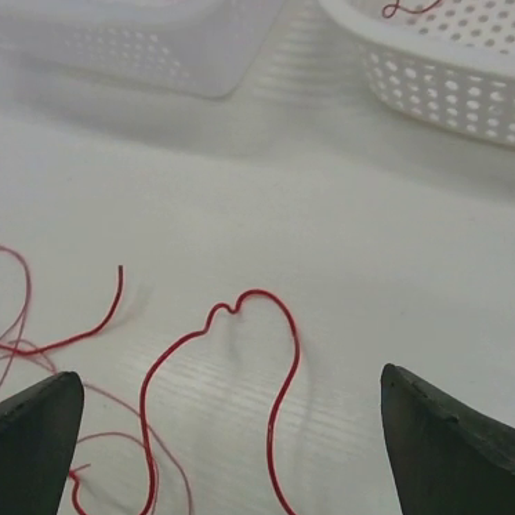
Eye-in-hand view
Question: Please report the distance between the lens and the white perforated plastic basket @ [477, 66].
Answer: 23.7 centimeters

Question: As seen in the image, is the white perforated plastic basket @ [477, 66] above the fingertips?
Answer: yes

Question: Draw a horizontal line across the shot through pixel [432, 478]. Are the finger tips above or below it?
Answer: above

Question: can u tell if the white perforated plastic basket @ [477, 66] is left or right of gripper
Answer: right

